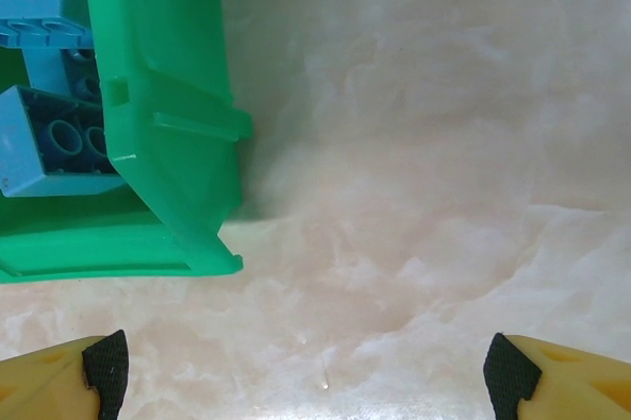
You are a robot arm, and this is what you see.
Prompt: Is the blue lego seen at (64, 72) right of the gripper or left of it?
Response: Hmm, left.

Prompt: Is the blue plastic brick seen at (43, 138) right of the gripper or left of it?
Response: Hmm, left.

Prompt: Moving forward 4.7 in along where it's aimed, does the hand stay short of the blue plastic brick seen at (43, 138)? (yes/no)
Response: No.

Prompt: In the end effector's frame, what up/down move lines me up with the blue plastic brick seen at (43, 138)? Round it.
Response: Move the gripper 3 cm up.

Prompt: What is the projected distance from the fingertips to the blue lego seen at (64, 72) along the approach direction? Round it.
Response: Looks like 10 cm.

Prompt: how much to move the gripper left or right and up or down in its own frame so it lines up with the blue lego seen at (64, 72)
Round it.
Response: It's 9 cm left and 5 cm up in the gripper's frame.

